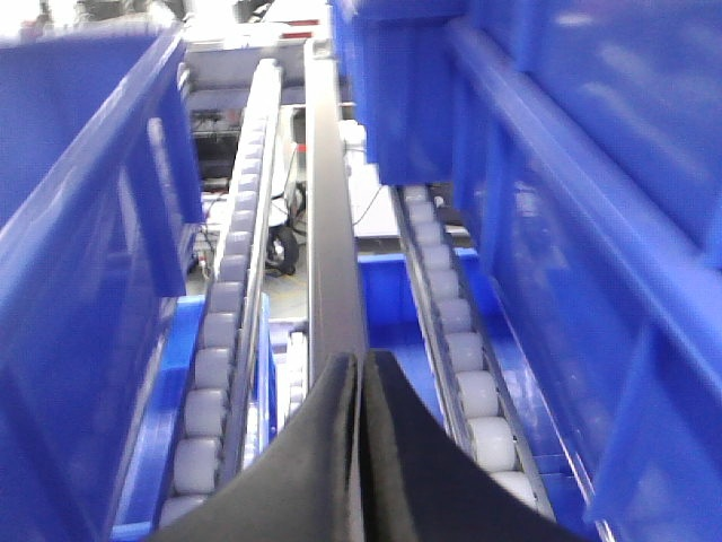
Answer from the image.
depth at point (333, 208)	49.2 cm
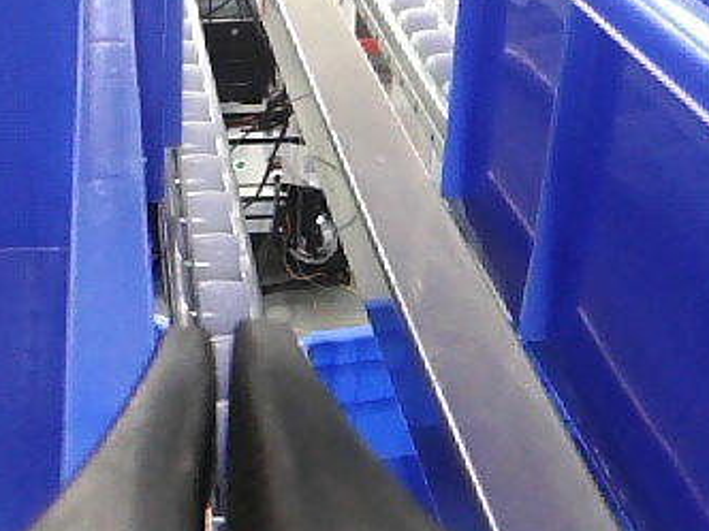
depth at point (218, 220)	51.1 cm
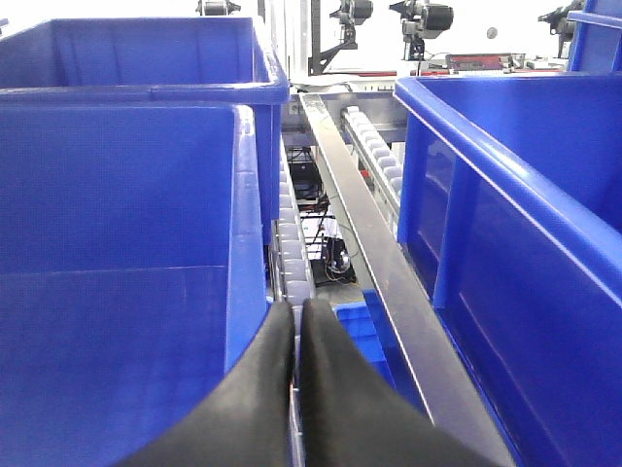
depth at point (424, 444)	6.3 cm
